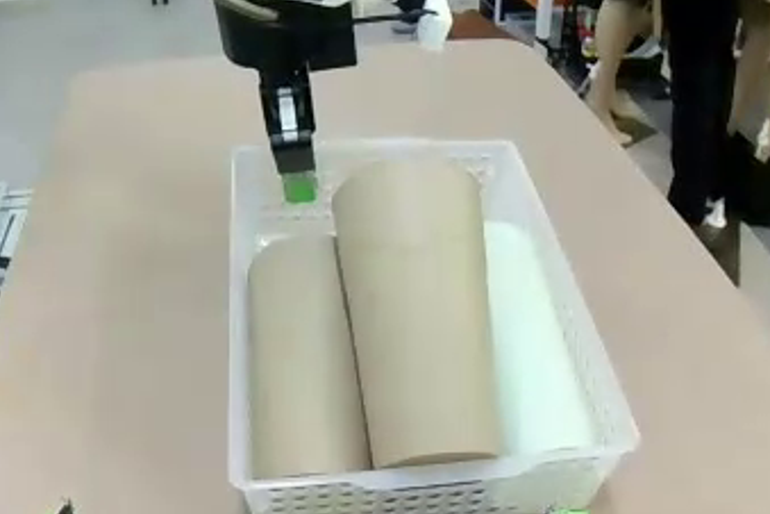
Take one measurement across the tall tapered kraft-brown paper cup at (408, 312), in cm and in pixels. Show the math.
Actual size ≈ 7.0 cm
Edges: (351, 318), (486, 305)
Size in the image = √((486 − 351)² + (318 − 305)²) = 136 px
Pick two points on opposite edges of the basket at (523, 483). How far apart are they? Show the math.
Actual size ≈ 21.1 cm
Edges: (231, 345), (594, 322)
Size in the image = √((594 − 231)² + (345 − 322)²) = 364 px
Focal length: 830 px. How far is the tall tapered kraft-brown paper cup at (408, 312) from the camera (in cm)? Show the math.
Depth = focal length × actual size / size in the image = 830 × 7.0 / 136 = 42.7 cm
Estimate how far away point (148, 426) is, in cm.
51.9
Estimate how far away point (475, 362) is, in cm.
39.9
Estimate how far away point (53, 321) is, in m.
0.604
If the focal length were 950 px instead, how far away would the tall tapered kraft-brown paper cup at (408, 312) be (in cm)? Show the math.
Depth = focal length × actual size / size in the image = 950 × 7.0 / 136 = 48.9 cm
